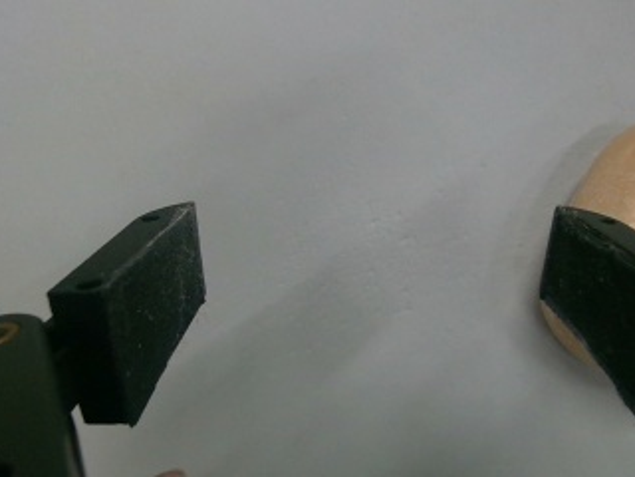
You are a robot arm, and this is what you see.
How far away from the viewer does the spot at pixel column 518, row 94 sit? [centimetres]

16.8 centimetres

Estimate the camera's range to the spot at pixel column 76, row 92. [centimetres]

17.8 centimetres

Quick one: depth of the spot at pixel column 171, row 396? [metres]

0.136 metres

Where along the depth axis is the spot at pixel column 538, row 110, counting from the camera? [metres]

0.165 metres

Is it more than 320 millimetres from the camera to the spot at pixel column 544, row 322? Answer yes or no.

no

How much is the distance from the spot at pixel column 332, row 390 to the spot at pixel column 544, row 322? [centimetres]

7.3 centimetres

